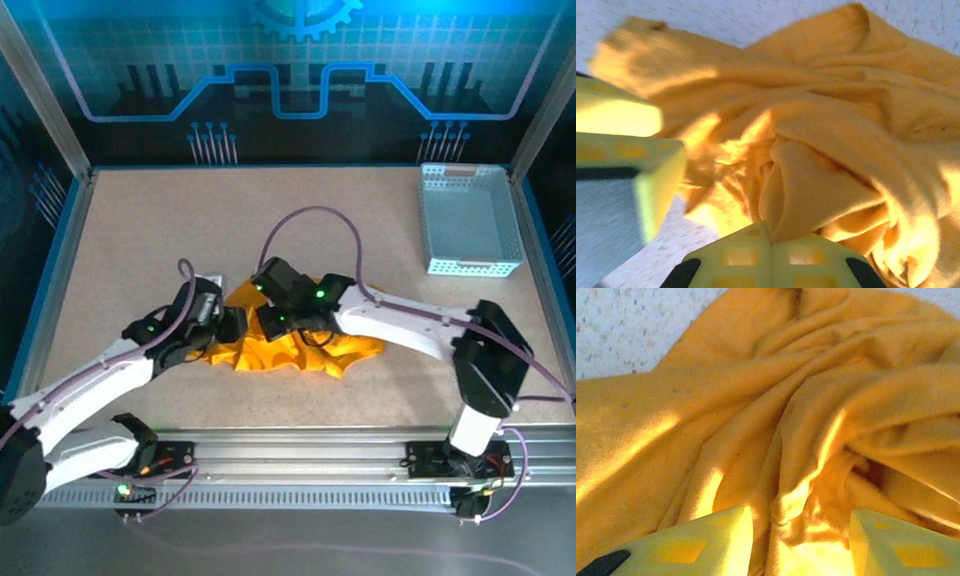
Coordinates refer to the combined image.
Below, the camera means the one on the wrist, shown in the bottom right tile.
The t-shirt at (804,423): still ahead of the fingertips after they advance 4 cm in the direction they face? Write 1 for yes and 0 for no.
1
